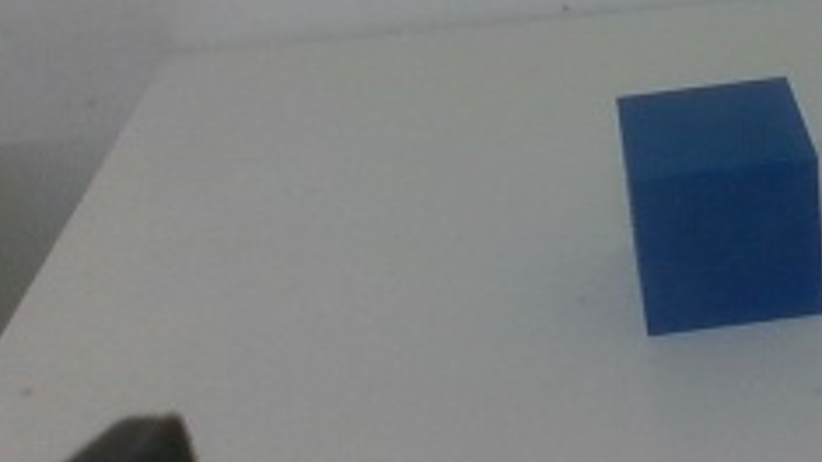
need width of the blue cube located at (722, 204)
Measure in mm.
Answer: approximately 51 millimetres
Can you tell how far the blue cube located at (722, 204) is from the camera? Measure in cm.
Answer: approximately 41.8 centimetres
